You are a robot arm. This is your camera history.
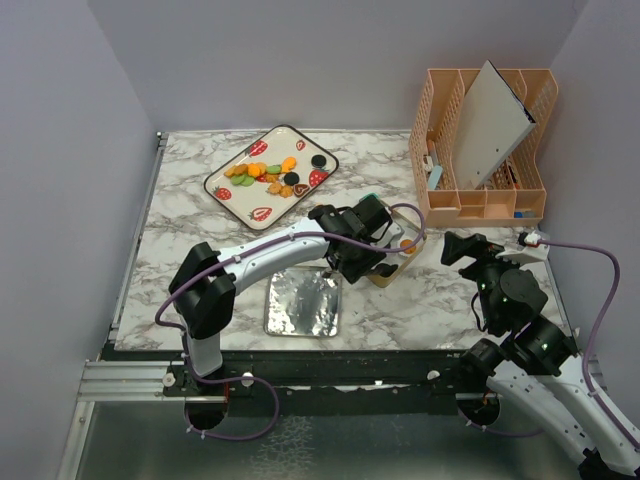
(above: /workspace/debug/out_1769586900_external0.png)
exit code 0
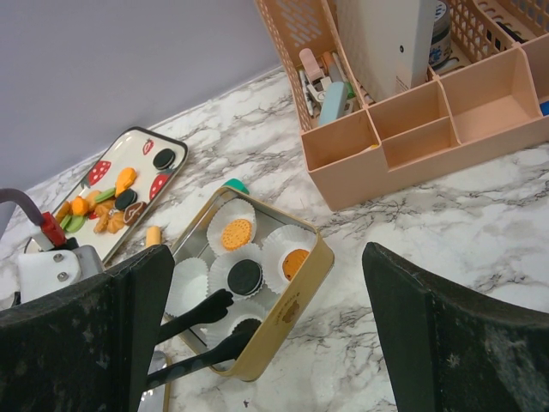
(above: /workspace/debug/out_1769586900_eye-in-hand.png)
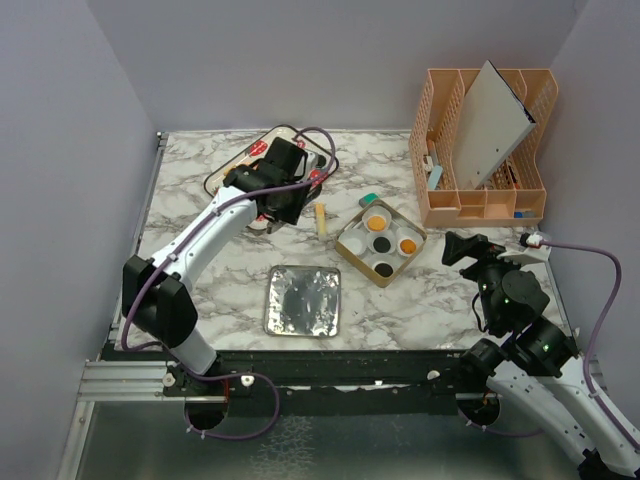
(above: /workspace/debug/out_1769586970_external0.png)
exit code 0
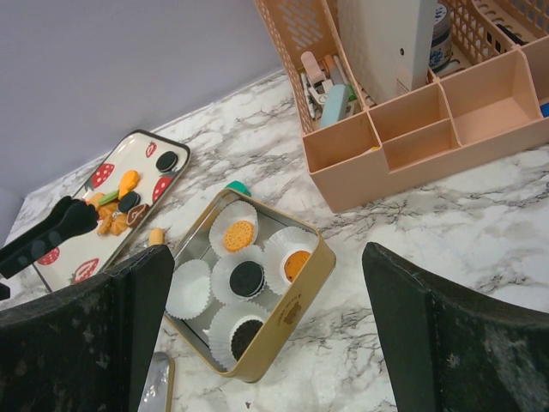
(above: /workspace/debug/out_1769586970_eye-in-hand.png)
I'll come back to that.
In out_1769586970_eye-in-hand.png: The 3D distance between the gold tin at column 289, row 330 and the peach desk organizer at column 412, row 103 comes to 29 centimeters.
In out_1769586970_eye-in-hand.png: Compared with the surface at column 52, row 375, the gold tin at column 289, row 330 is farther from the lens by 30 centimeters.
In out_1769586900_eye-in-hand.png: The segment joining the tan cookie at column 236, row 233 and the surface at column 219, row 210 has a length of 5 centimeters.
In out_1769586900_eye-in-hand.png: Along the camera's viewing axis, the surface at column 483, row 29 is 40 centimeters out.
